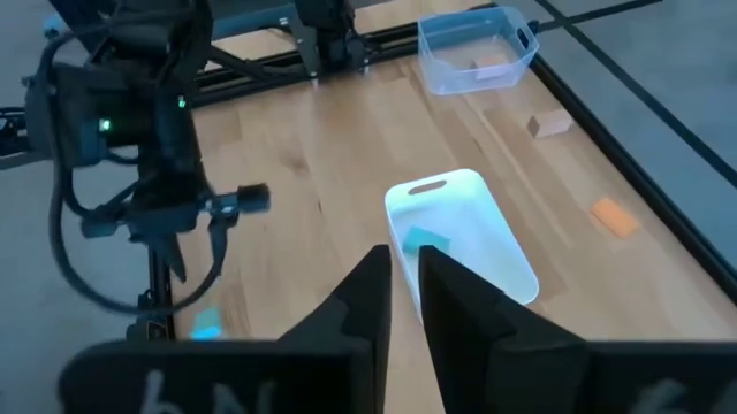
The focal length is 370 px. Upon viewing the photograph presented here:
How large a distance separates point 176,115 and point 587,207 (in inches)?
22.91

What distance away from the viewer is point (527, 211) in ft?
1.901

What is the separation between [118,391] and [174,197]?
0.353 meters

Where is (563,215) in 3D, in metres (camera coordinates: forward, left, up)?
(0.574, -0.305, -0.014)

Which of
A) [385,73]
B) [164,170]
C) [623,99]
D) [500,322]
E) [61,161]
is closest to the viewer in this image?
[500,322]

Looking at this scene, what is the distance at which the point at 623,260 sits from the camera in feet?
1.751

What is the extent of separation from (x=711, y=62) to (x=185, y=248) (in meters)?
2.825

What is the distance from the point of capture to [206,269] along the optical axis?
54.6 cm

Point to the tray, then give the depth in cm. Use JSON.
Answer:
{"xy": [462, 230], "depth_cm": 55.8}

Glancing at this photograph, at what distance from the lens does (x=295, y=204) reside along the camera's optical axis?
599 millimetres

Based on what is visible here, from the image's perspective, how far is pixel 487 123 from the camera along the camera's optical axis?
0.674 metres

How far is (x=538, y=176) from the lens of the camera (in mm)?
613

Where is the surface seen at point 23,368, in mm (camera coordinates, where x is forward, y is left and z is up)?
(1277, 1196, -564)

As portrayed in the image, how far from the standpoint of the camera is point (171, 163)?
13.38 inches

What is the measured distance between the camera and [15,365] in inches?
50.54

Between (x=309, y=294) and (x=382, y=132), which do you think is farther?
(x=382, y=132)

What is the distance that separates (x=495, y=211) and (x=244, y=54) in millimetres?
613

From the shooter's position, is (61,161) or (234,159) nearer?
(61,161)
